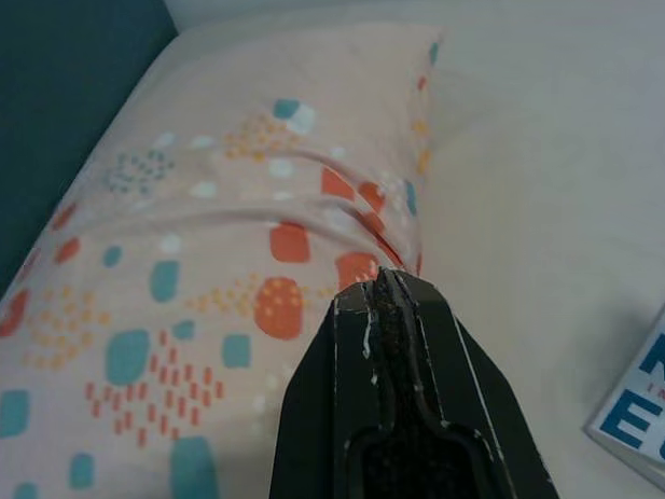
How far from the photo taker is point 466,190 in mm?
341

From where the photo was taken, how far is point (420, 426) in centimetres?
6.1

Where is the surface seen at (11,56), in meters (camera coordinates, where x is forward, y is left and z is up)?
(0.401, 0.306, 0.184)

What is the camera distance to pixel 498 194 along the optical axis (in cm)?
33.3

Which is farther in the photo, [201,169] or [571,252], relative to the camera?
[571,252]

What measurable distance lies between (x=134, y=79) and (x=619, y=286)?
60.6 centimetres

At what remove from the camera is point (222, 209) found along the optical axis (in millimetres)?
215

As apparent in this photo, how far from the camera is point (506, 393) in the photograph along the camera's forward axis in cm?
6.4

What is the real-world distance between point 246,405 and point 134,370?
5.2cm

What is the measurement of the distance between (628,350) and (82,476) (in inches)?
11.47

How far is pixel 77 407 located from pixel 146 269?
6.5 centimetres

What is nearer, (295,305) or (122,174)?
(295,305)

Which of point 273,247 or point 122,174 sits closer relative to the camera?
point 273,247

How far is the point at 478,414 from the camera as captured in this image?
0.198ft

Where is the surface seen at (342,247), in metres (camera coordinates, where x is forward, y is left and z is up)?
(0.213, -0.005, 0.001)

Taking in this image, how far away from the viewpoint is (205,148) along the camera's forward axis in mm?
244

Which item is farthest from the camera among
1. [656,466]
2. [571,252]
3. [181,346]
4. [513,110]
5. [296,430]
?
[513,110]

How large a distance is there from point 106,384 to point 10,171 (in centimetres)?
33.5

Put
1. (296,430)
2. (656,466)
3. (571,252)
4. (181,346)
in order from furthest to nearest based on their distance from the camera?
(571,252)
(656,466)
(181,346)
(296,430)

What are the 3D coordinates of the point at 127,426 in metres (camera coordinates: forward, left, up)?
(0.174, 0.085, -0.073)

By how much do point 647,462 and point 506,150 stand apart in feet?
0.800

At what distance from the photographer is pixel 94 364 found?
0.612 feet

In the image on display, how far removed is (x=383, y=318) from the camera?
0.249 ft
